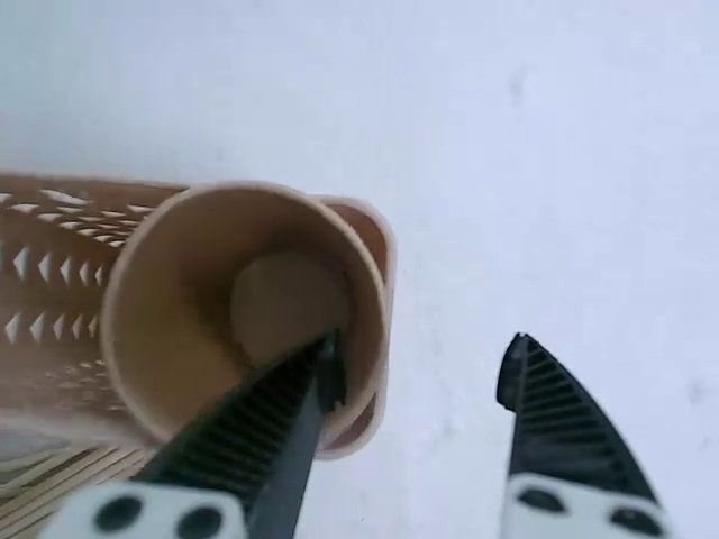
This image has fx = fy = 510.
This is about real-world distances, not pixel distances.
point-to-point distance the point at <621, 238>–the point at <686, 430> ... 5 in
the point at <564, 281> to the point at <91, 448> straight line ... 11 in
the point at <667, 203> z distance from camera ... 12 in
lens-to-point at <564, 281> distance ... 12 in
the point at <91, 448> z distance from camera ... 11 in
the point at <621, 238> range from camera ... 12 in
